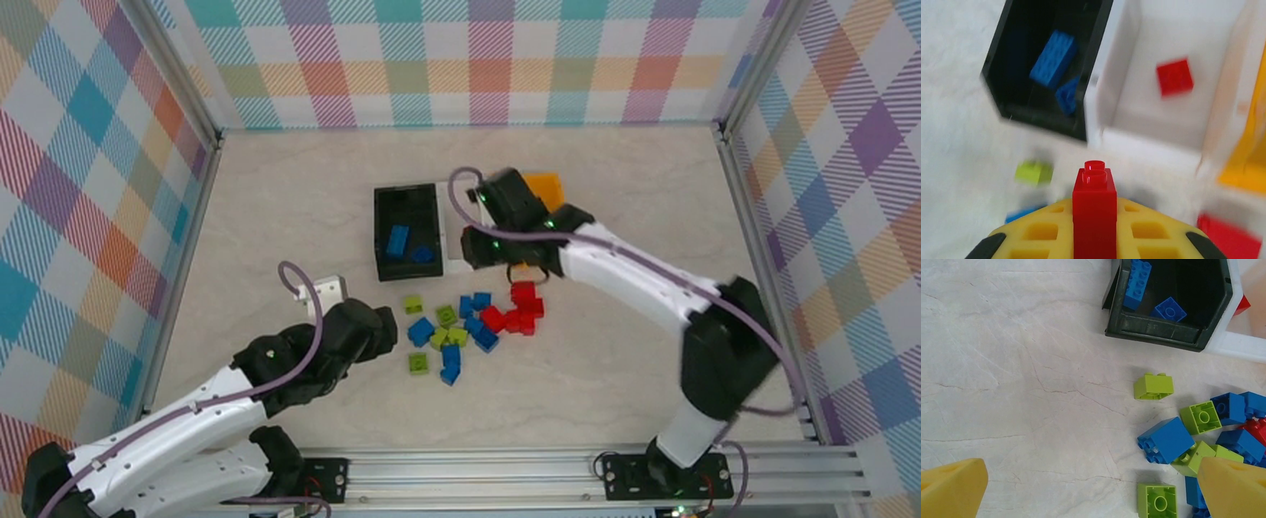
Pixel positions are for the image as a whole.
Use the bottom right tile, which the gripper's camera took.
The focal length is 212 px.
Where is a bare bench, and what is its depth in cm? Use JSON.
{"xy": [1018, 367], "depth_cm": 22.7}
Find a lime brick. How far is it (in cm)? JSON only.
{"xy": [1153, 386], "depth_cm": 22.0}
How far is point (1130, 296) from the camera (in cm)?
25.9
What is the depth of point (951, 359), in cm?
21.5
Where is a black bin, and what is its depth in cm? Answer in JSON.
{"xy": [1153, 337], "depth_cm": 23.6}
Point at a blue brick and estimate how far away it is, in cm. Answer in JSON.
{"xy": [1166, 438], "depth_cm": 20.6}
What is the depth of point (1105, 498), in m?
0.208
